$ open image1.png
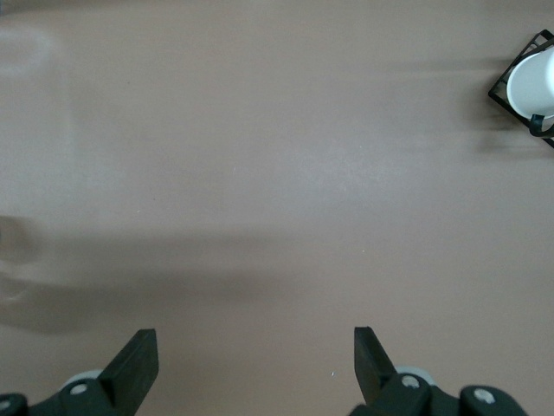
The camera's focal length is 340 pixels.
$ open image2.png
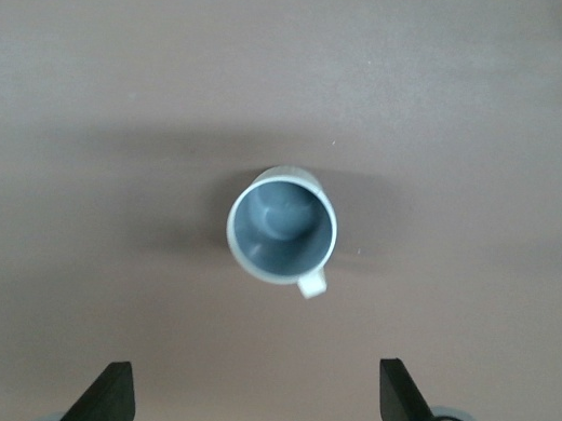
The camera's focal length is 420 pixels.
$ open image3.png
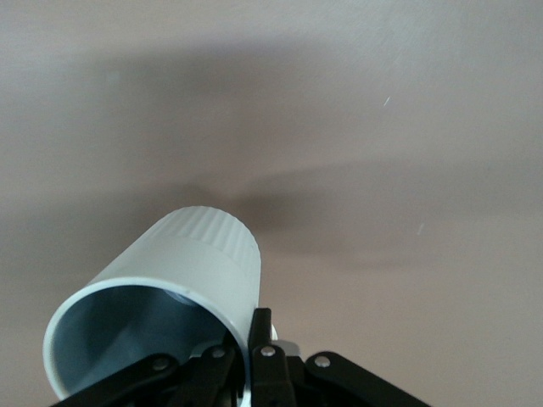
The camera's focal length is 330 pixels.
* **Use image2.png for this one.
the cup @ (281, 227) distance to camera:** 40.4 cm
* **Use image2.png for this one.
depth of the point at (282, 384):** 44.6 cm
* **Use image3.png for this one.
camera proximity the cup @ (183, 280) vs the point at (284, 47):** the cup @ (183, 280)
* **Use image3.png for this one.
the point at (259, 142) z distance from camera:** 25.0 cm
